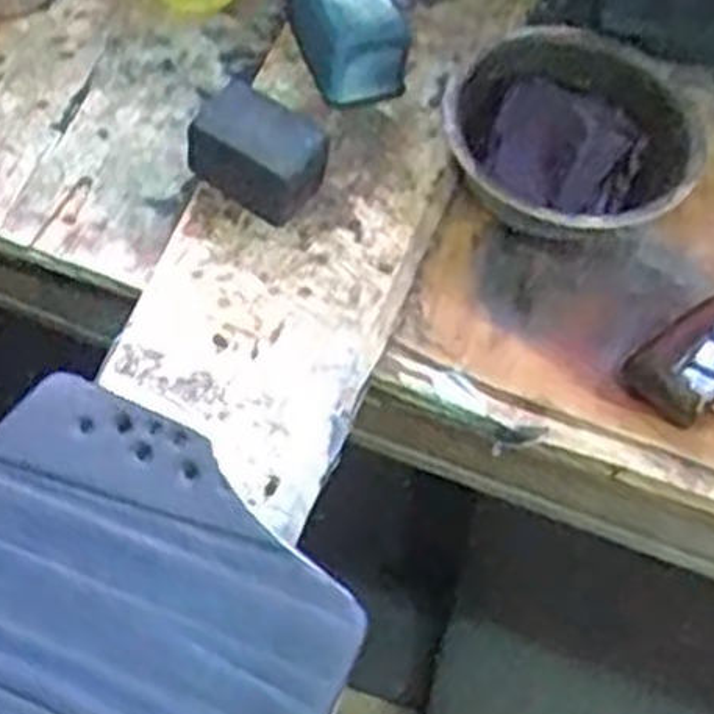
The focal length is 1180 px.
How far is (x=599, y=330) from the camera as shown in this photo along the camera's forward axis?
67.6 centimetres

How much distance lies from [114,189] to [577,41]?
281 mm

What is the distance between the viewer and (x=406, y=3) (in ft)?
2.464

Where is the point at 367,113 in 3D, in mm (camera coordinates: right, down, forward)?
(4, -140, 715)

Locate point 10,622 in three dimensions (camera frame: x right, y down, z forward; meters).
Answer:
(-0.156, 0.119, 0.511)

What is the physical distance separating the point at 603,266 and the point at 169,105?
27.0 centimetres

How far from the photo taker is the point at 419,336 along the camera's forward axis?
0.649m

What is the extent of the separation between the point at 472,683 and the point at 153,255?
837 mm

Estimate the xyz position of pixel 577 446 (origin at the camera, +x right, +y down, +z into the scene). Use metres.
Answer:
(0.115, 0.048, 0.641)

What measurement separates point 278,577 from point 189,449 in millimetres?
76

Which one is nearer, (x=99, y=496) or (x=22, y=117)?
(x=99, y=496)

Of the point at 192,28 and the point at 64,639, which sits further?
the point at 192,28

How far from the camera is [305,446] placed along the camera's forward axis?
59.5 cm

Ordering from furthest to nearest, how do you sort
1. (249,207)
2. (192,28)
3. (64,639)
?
1. (192,28)
2. (249,207)
3. (64,639)

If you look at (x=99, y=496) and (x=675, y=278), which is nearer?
(x=99, y=496)

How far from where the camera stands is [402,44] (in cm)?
70.2

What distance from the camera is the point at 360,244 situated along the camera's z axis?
0.659 meters

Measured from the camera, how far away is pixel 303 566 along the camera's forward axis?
1.757 feet

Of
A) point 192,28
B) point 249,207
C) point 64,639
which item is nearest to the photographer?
point 64,639

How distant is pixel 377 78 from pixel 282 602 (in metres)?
0.329

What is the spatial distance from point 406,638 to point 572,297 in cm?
75.4

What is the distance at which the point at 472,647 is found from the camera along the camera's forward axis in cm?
132.7

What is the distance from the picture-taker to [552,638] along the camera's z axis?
1.305m
